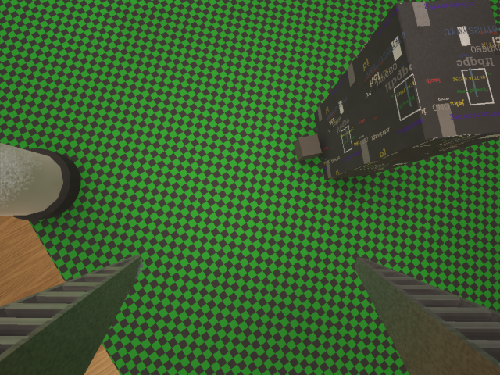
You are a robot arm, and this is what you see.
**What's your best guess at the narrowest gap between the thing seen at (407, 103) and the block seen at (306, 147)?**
0.8 centimetres

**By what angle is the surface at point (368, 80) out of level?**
90 deg

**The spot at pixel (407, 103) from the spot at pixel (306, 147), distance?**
13.0 centimetres

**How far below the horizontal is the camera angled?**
83 deg

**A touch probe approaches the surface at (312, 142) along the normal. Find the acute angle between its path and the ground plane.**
90 deg

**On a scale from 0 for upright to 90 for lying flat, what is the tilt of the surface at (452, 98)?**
90 deg

